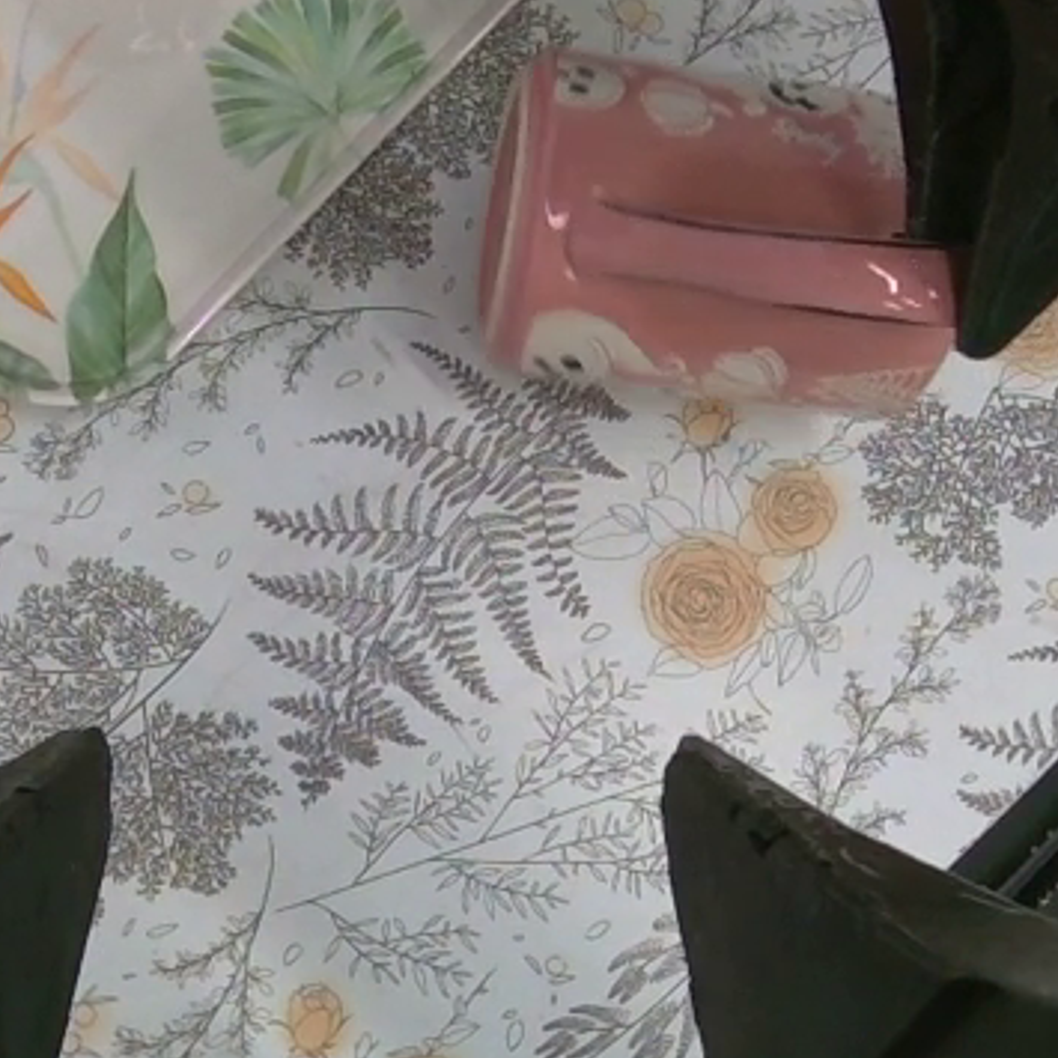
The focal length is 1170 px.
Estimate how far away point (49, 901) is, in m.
0.12
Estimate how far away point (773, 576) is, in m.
0.36
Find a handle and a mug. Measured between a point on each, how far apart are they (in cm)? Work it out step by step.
Handle: pixel (889, 281), depth ≈ 25.1 cm
Mug: pixel (692, 230), depth ≈ 26.9 cm
Gap in the image plane ≈ 4.2 cm
Depth gap = 26.9 - 25.1 = 1.8 cm
Total distance = sqrt(gap in the image plane^2 + depth gap^2) = sqrt(4.2^2 + 1.8^2) = 4.6 cm
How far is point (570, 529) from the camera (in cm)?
36.1
